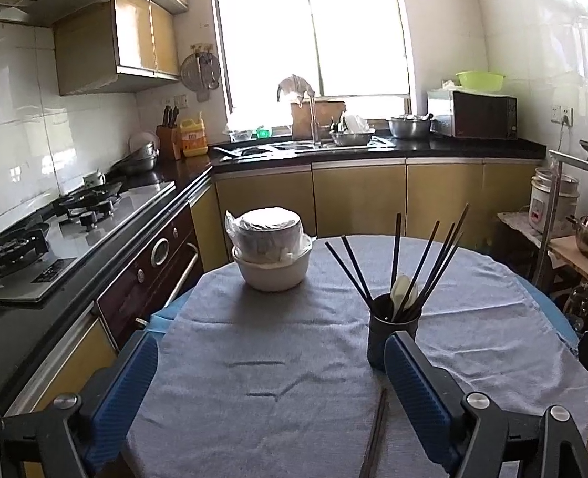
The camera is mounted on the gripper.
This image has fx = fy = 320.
The z-distance from the camera to the spot at (156, 68) is 132 cm.
The z-distance from the camera to the spot at (416, 98) is 175 cm.
The z-distance from the camera to the spot at (461, 203) is 140 cm.
